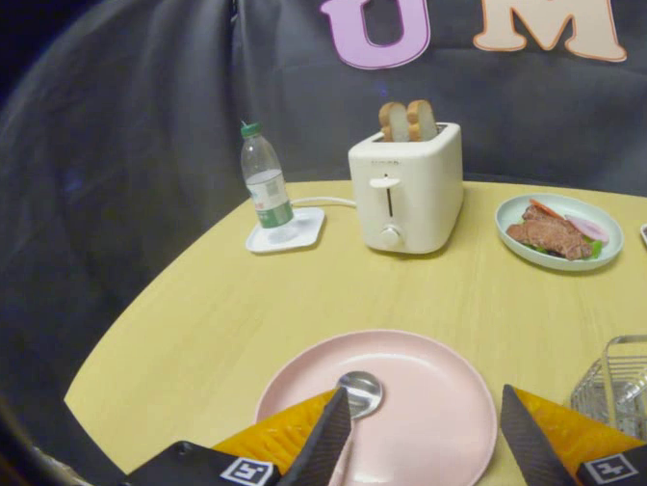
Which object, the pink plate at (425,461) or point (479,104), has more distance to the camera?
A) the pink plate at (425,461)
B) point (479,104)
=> B) point (479,104)
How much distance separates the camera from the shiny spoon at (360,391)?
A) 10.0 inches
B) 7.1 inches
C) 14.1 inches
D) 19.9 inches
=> A) 10.0 inches
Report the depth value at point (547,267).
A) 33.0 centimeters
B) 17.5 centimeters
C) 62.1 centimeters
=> A) 33.0 centimeters
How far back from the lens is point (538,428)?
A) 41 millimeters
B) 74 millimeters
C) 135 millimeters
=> B) 74 millimeters
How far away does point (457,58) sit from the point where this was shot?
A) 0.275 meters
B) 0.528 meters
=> B) 0.528 meters
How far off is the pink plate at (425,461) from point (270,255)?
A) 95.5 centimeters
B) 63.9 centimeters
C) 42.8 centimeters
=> C) 42.8 centimeters
